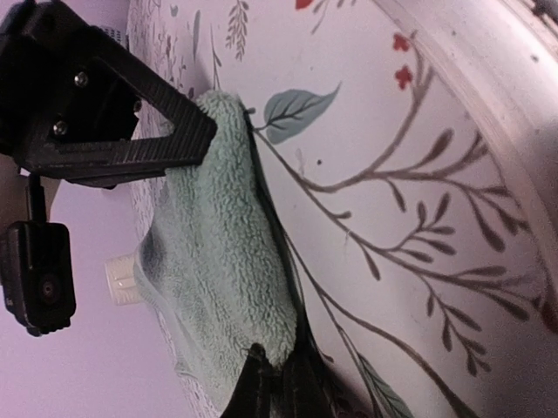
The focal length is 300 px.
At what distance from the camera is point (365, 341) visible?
6.6cm

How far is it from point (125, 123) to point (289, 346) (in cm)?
12.0

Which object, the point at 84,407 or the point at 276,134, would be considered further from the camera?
the point at 84,407

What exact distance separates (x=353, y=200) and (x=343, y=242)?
0.036 feet

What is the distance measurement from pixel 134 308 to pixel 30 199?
0.58 metres

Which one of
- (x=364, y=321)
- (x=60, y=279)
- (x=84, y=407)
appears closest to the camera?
(x=364, y=321)

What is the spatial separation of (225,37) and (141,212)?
449 millimetres

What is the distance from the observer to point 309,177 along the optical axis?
0.08 m

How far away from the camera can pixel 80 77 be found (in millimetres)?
92

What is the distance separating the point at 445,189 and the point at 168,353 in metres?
0.69

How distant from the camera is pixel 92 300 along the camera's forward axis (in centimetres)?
56.4

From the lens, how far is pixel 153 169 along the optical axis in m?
0.10

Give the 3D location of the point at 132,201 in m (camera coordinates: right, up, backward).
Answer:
(-0.345, 0.008, -0.659)

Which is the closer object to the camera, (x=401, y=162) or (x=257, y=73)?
(x=401, y=162)

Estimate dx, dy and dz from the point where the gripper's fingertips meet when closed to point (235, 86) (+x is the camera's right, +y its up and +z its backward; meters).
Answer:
(-0.016, 0.096, -0.011)

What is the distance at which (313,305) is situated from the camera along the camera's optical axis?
0.271 feet

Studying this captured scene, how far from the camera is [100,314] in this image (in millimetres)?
559

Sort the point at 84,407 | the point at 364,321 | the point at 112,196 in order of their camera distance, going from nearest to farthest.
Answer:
the point at 364,321 → the point at 84,407 → the point at 112,196

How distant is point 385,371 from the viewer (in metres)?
0.06

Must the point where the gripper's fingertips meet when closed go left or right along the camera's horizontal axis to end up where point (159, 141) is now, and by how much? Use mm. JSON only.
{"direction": "left", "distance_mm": 40}

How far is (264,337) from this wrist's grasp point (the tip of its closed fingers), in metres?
0.02

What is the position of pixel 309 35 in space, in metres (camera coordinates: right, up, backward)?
(0.008, 0.043, -0.066)

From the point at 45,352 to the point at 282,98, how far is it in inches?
28.61

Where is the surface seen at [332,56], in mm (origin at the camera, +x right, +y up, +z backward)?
(13, 34, -61)

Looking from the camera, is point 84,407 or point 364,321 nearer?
point 364,321

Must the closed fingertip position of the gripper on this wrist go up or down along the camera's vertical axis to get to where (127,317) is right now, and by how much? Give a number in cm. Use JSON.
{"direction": "down", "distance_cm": 20.4}

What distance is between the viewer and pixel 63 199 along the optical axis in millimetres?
628
